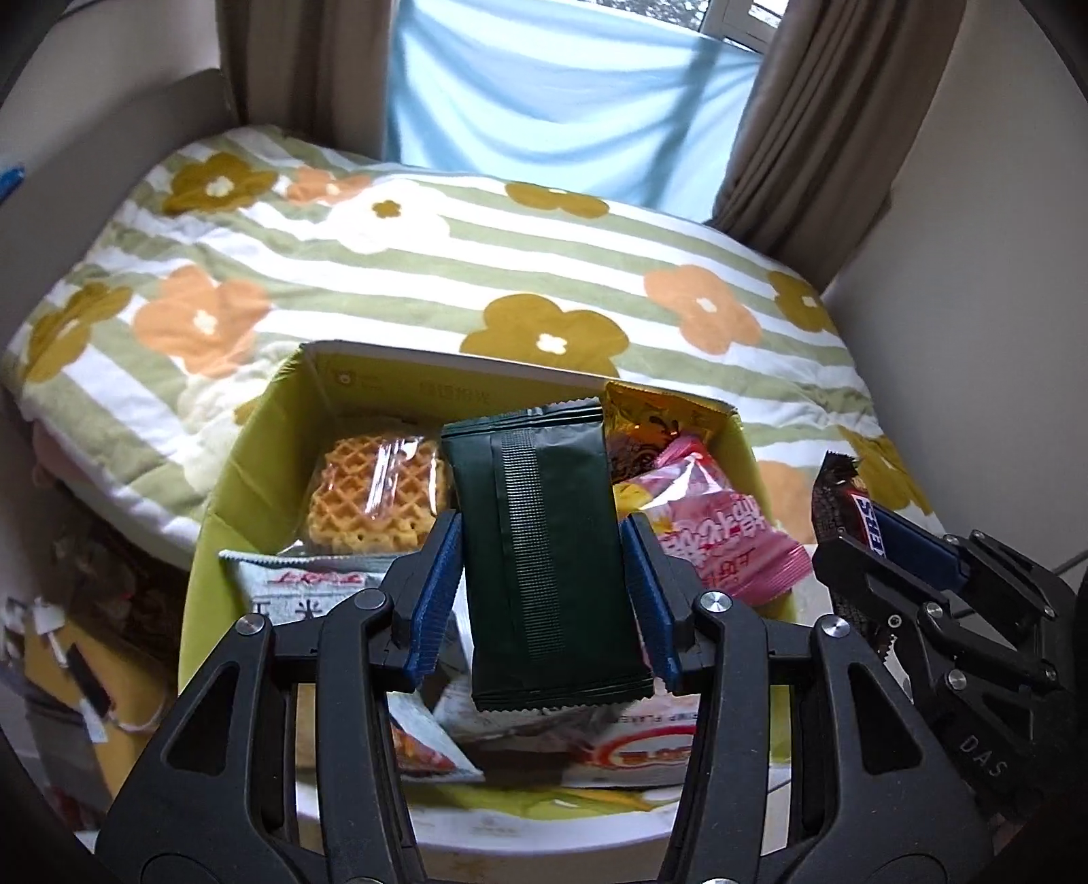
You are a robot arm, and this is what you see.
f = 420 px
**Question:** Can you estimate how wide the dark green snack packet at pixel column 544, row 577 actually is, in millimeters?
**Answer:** It measures about 41 millimeters.

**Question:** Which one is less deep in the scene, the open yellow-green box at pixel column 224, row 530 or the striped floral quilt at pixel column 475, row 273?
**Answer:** That's the open yellow-green box.

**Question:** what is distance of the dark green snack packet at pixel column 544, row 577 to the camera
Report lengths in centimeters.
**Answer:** It's 10.0 centimeters away.

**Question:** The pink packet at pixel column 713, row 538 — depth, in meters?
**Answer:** It's 0.193 meters away.

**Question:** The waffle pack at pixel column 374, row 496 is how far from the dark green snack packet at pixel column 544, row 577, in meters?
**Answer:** About 0.151 meters.

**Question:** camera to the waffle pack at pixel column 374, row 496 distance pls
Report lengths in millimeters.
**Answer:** About 217 millimeters.

